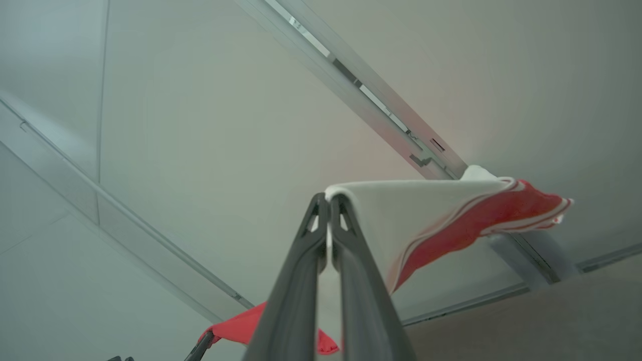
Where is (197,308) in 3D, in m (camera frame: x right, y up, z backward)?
(-0.478, -0.507, -0.946)

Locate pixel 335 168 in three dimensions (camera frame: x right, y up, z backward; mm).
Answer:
(33, 21, -528)

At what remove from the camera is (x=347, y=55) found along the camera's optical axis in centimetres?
42.1

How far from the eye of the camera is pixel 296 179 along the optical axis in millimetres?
575

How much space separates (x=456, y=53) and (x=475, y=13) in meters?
0.053

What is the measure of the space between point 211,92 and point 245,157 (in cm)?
15.6

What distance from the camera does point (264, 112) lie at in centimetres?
50.9

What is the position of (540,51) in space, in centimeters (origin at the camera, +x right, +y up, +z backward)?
(29.4, 17.0, -31.5)

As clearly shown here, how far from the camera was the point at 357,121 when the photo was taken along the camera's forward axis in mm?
467

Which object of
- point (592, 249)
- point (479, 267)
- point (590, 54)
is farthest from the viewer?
point (479, 267)

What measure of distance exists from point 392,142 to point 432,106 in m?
0.091

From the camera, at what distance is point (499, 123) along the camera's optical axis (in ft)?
1.237

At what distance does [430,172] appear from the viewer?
46.3cm

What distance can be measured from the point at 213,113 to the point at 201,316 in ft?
2.586

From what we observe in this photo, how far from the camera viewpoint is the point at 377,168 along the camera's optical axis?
496 millimetres

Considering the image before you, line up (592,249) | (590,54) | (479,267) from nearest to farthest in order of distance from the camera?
(590,54), (592,249), (479,267)

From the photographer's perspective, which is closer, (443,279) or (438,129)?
(438,129)

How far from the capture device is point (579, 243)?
0.400m

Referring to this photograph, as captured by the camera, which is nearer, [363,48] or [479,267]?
[363,48]

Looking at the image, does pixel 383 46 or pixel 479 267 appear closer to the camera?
pixel 383 46

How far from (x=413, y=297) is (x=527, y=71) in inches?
20.97

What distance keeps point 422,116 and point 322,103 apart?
7.11 inches

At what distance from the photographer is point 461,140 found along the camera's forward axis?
0.414 meters
